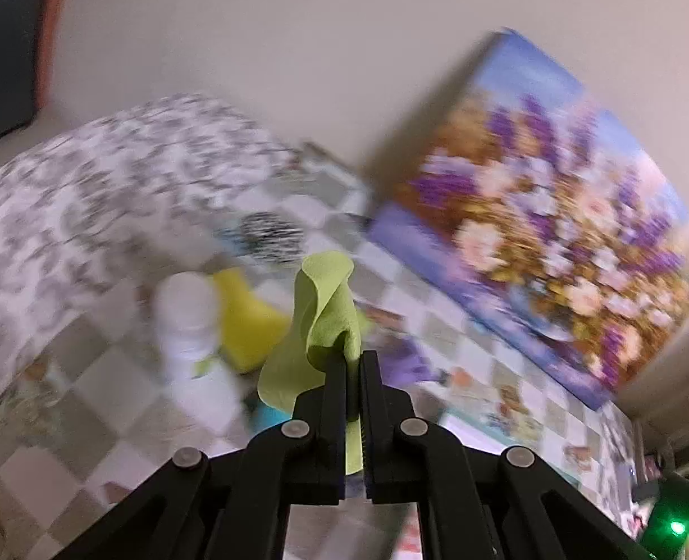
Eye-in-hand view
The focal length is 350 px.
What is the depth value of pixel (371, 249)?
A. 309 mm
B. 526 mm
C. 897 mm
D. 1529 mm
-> B. 526 mm
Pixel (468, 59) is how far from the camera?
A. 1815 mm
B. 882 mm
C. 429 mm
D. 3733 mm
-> C. 429 mm
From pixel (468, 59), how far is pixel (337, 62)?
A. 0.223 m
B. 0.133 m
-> A. 0.223 m
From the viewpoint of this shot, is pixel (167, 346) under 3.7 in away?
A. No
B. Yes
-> A. No
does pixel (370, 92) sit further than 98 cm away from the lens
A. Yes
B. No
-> B. No
